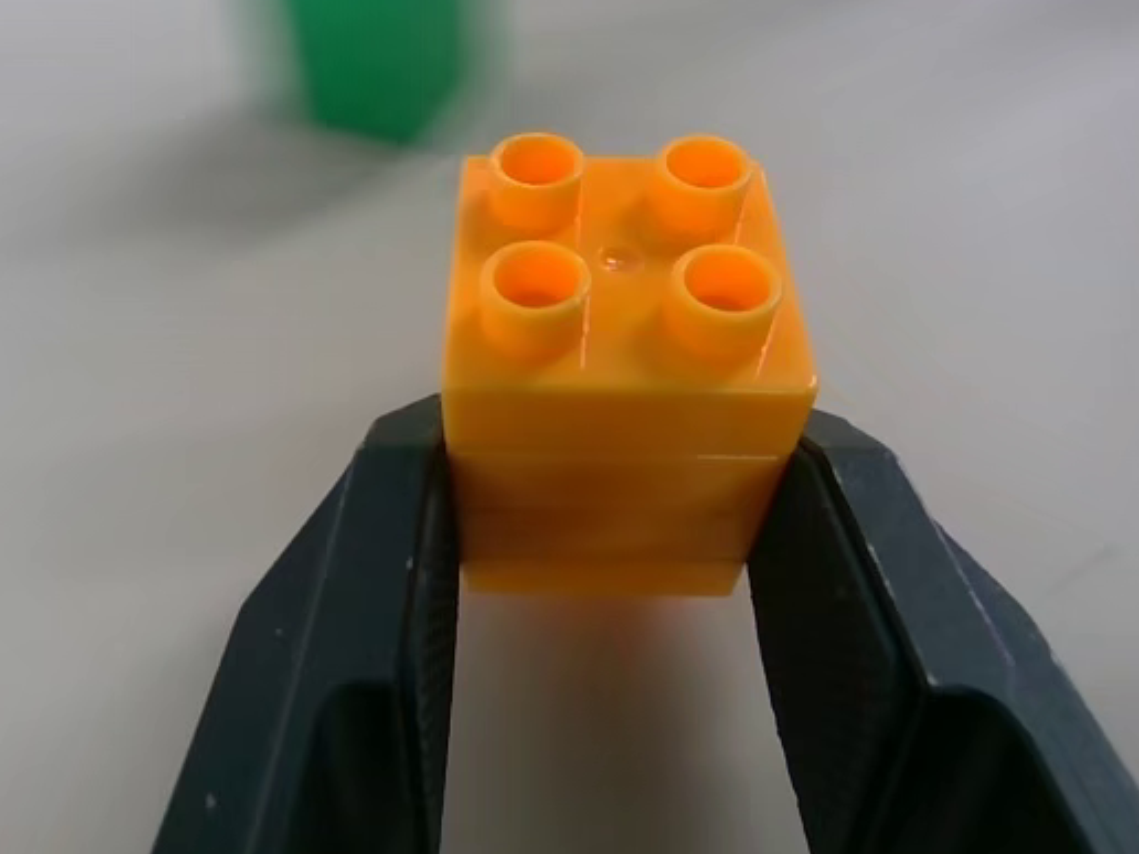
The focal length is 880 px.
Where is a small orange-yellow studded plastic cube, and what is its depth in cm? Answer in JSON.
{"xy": [630, 387], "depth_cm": 7.4}
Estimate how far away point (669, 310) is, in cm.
7.6
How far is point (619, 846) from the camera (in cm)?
7.5
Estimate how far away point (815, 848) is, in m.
0.070
